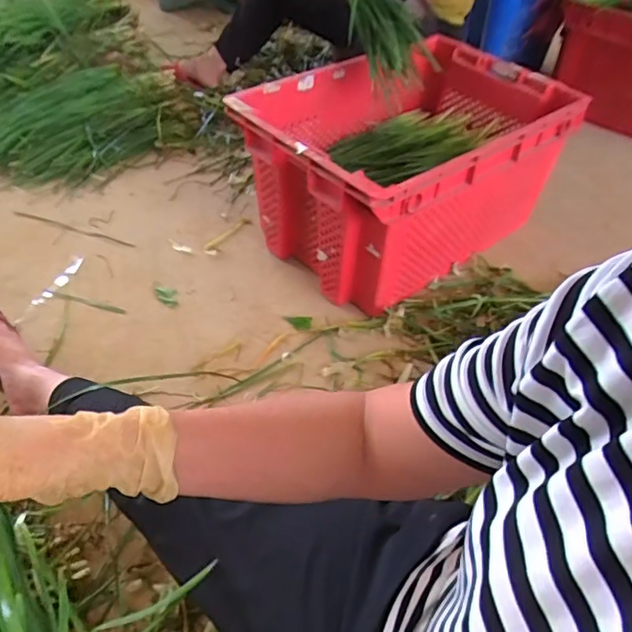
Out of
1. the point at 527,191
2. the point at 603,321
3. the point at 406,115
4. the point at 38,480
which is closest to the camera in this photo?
the point at 603,321

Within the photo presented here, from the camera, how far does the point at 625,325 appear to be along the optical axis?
0.236m

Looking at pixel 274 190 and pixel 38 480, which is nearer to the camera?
pixel 38 480

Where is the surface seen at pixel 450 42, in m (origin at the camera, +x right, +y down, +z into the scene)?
(0.308, -0.623, 1.246)

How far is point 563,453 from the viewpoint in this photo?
0.826 ft

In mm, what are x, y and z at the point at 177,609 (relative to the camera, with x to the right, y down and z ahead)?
(-171, 362, 673)

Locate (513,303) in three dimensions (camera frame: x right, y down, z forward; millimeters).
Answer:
(379, -24, 1046)

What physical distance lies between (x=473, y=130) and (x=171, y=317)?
784 millimetres

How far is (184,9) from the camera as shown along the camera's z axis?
218.4 cm

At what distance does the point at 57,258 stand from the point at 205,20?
1.415 m

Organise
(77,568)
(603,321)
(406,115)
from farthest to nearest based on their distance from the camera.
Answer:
(406,115), (77,568), (603,321)

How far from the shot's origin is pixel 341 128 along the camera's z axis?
4.032 feet

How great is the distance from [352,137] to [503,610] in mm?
1126

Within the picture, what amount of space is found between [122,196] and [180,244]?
0.765ft

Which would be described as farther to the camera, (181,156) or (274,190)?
(181,156)

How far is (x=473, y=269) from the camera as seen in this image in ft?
3.805

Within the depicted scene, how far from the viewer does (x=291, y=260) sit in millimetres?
1145

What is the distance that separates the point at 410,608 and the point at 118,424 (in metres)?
0.233

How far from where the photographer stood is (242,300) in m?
1.076

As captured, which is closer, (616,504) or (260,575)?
(616,504)

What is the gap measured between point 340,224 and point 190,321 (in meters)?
0.341

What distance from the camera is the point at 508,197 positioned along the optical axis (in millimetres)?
1135

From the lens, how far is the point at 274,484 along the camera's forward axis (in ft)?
1.259
